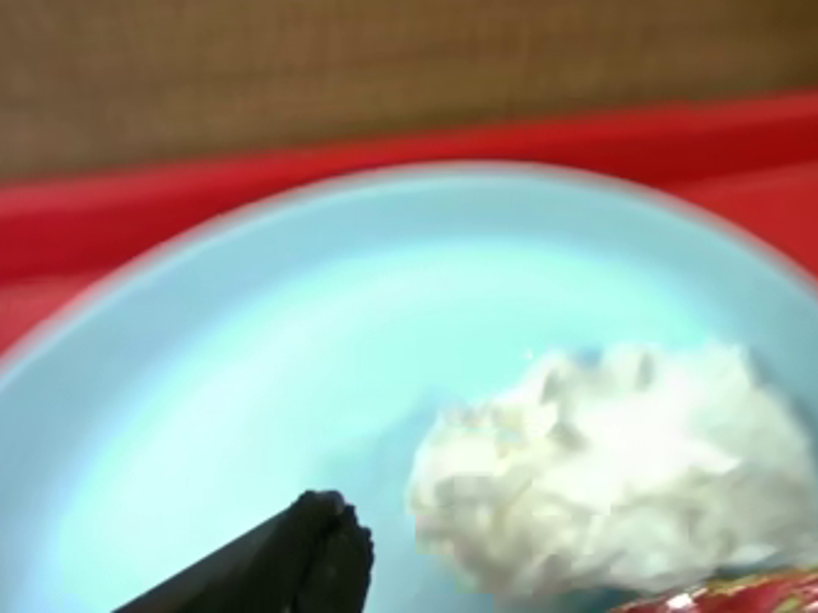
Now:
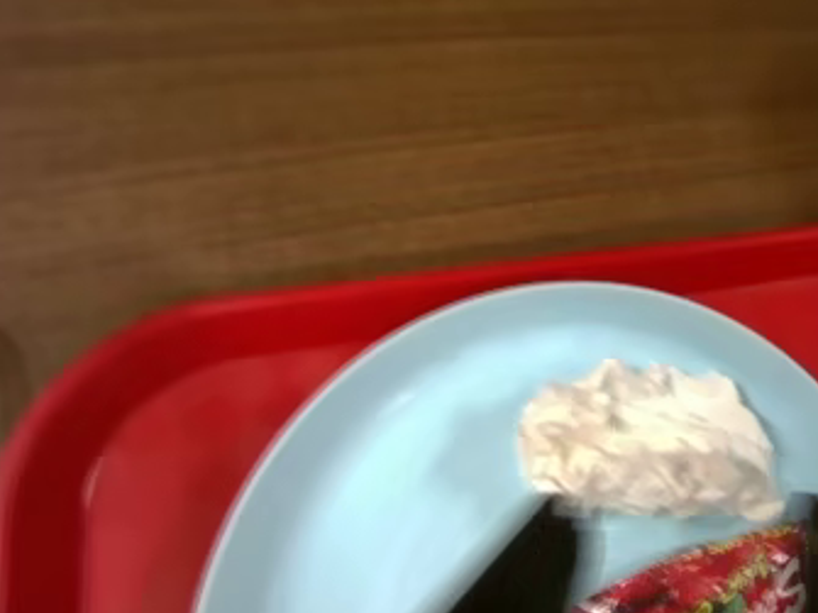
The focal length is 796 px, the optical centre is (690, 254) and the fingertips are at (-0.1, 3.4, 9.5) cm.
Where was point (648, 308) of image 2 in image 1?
[598, 216]
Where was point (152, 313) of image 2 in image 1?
out of view
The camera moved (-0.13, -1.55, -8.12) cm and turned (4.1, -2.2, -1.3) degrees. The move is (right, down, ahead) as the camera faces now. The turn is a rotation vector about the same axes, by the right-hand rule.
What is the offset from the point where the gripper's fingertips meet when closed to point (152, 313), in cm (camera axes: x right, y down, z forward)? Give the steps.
Match in image 1: out of view, so can't triangulate
Estimated depth ≈ 20.3 cm
Right of the camera ≈ -13.9 cm
Down from the camera ≈ 1.5 cm
From the fingertips = (right, down, depth) − fingertips = (-13.9, 1.5, 20.3) − (-0.1, 3.4, 9.5) = (-13.8, -1.9, 10.8) cm
Between the fingers? no
